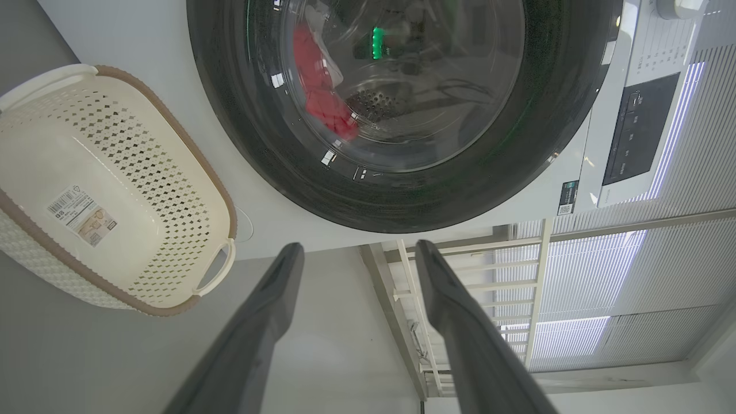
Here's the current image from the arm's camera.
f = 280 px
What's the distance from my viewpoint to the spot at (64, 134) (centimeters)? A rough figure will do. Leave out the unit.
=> 35
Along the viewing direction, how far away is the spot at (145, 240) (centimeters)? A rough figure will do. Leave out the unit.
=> 46
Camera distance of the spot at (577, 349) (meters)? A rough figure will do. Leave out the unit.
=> 2.25
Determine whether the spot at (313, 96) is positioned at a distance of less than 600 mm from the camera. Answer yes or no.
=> yes
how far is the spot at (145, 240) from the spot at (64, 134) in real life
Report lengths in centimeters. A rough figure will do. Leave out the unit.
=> 19
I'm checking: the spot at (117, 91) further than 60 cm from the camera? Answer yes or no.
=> no
